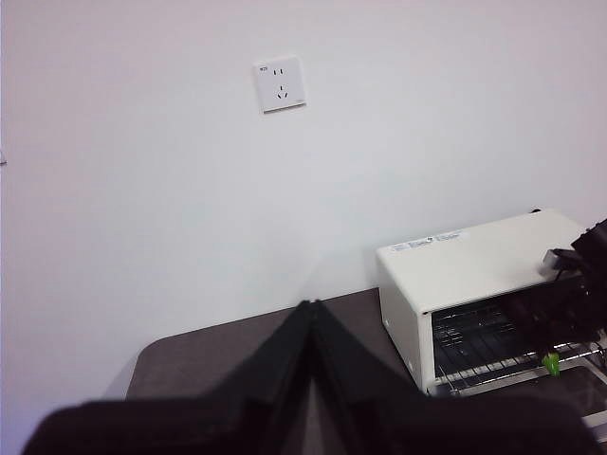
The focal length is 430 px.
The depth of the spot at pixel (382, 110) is 886 mm.
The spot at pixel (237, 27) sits 780 mm from the camera.
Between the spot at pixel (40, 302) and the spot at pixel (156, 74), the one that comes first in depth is the spot at pixel (156, 74).
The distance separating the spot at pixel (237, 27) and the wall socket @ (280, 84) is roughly 123 mm.
